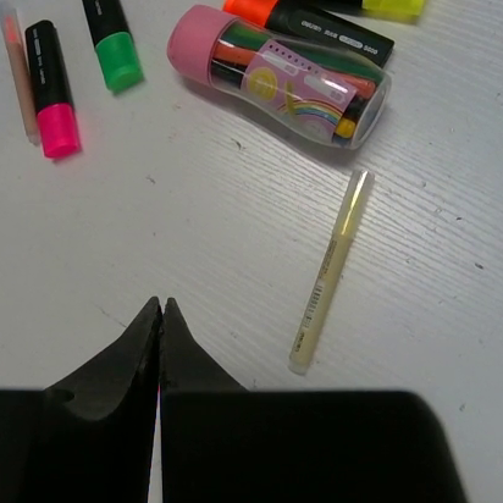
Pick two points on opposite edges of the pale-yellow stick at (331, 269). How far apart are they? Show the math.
Actual span ≈ 11.9 cm
Edge pixels: (296, 371), (365, 171)
Span in pixels = √((365 - 296)² + (371 - 171)²) = 212 px
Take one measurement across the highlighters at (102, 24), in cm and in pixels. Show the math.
Actual span ≈ 2.6 cm
Edge pixels: (89, 29), (125, 18)
Span in pixels = √((125 - 89)² + (29 - 18)²) = 38 px
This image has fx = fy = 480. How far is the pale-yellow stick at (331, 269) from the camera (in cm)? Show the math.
Depth = focal length × actual span / span in pixels = 480 × 11.9 / 212 = 26.9 cm
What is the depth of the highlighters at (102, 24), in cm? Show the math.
Depth = focal length × actual span / span in pixels = 480 × 2.6 / 38 = 32.8 cm
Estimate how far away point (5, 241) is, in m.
0.35
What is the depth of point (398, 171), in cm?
26.6
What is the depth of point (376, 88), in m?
0.24
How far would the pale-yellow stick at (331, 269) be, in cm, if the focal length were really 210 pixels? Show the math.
Depth = focal length × actual span / span in pixels = 210 × 11.9 / 212 = 11.8 cm
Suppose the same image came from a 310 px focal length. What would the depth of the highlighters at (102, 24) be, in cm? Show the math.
Depth = focal length × actual span / span in pixels = 310 × 2.6 / 38 = 21.2 cm
